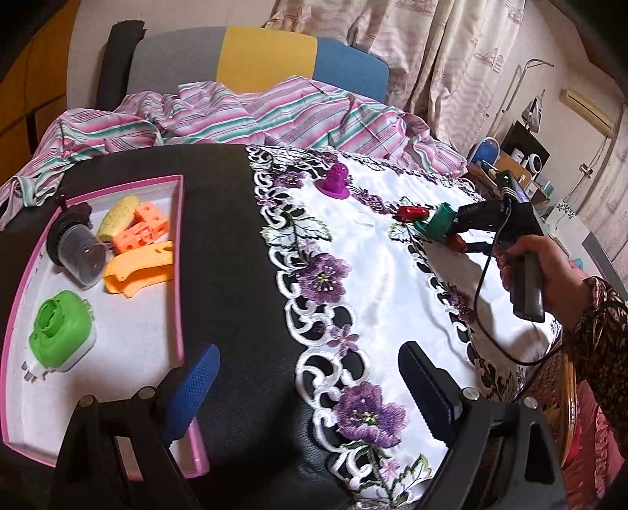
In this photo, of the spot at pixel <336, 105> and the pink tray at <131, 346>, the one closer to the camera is the pink tray at <131, 346>.
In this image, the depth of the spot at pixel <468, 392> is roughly 6.7 cm.
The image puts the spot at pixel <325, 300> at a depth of 21.6 cm.
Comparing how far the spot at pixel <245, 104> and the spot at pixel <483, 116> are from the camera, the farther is the spot at pixel <483, 116>.
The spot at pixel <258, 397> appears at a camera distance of 14.8 cm.
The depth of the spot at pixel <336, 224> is 29.5 cm.
